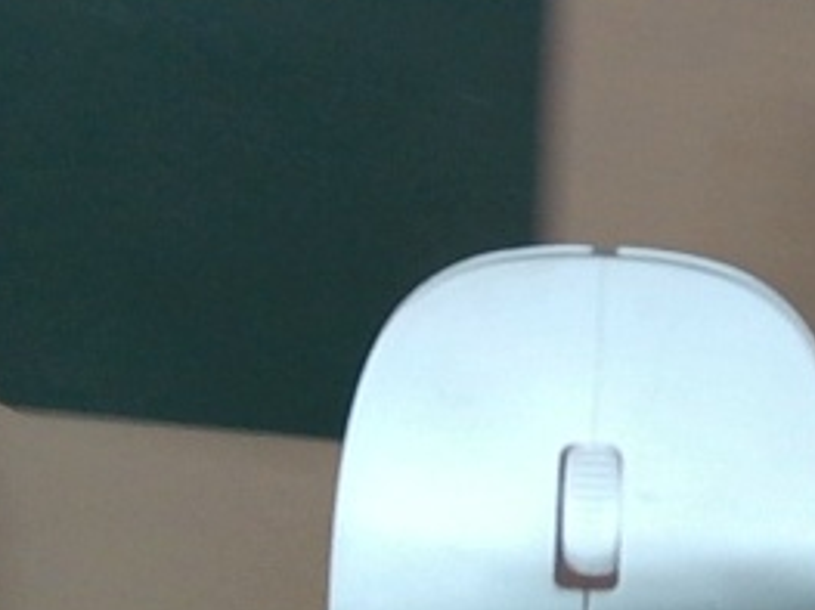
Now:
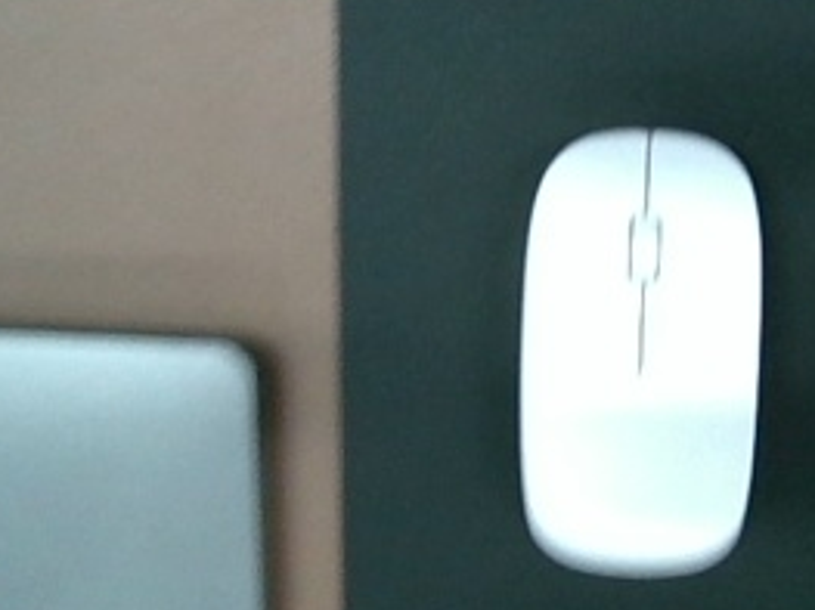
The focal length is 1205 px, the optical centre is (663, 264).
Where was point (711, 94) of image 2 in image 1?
out of view
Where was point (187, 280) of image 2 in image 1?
out of view
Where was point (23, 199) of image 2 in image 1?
out of view
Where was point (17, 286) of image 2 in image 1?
out of view
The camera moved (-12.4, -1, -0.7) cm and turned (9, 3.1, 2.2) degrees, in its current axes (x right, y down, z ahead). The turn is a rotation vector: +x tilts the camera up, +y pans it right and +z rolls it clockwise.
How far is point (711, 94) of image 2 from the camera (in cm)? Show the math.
In image 1: out of view, so can't triangulate
Depth by eye: about 30.2 cm
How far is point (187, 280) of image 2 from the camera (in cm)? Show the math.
In image 1: out of view, so can't triangulate
Depth by eye: about 31.0 cm
